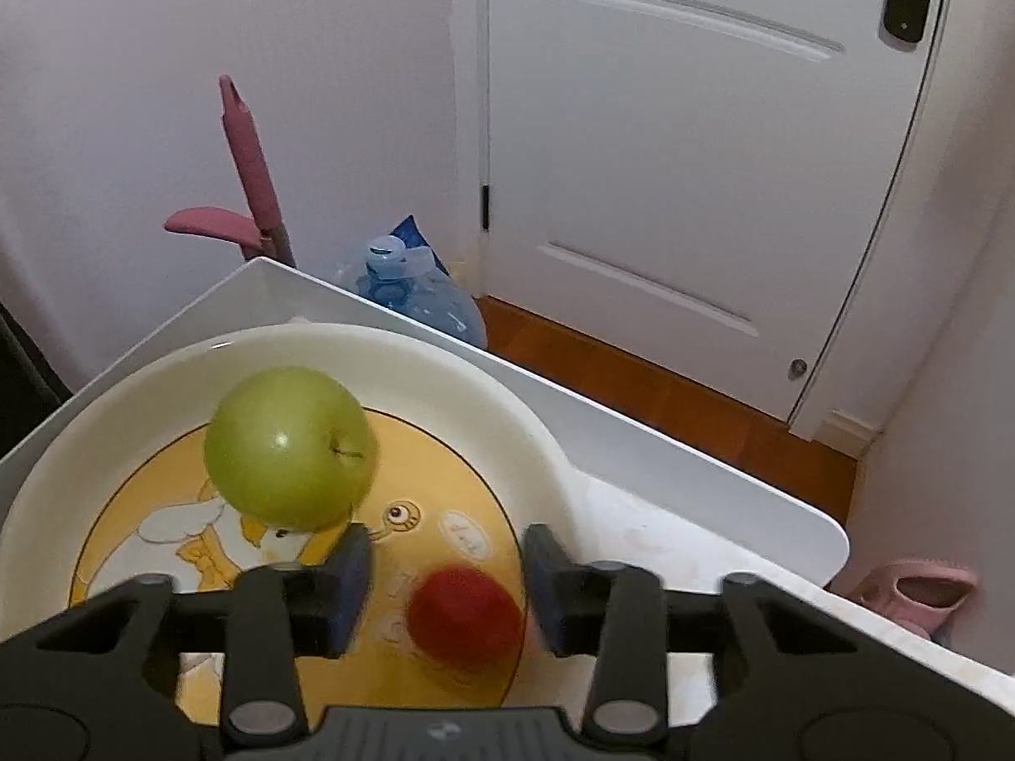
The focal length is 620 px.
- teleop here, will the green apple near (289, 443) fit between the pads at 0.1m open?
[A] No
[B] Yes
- [B] Yes
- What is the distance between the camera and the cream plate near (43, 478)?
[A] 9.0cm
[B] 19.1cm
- [B] 19.1cm
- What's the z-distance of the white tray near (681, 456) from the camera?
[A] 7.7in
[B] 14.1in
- [A] 7.7in
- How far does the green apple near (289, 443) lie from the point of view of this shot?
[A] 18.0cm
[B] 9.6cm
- [A] 18.0cm
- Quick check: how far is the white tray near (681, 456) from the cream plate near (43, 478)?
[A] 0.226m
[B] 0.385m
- [A] 0.226m
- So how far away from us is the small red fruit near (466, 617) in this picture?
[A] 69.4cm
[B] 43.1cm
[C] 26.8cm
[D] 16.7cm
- [D] 16.7cm
